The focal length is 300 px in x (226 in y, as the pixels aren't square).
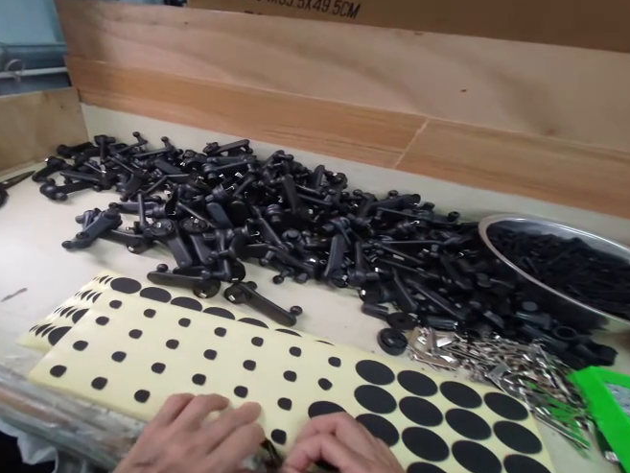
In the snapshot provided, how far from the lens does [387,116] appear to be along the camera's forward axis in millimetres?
545

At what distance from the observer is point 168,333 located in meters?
0.295

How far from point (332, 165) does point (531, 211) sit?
373mm

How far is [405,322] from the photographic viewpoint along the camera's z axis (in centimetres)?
42.3

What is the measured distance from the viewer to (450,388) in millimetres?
359

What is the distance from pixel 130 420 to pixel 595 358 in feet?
1.745

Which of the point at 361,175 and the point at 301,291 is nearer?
the point at 301,291

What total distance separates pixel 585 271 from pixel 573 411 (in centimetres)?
30.1

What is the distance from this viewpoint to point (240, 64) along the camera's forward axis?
0.498m

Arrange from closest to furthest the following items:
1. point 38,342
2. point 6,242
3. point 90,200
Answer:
point 38,342
point 6,242
point 90,200

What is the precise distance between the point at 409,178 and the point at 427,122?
12.2cm

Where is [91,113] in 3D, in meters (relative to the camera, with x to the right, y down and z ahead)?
(-0.505, -0.373, 0.567)

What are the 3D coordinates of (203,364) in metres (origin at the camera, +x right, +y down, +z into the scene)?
(-0.114, 0.172, 0.284)

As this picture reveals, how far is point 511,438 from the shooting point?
1.105 feet

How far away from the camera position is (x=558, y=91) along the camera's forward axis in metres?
0.493

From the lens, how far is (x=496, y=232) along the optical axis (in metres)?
0.629

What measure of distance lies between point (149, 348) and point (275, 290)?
18.2 cm

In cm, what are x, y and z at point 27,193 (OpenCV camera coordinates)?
(-50.4, -10.3, 41.2)

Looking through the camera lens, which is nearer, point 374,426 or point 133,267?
point 374,426

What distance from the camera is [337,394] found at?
0.308 m

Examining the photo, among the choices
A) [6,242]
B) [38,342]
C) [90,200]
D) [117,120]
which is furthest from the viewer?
[117,120]

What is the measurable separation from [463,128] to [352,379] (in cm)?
50.5

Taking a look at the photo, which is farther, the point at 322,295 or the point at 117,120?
the point at 117,120
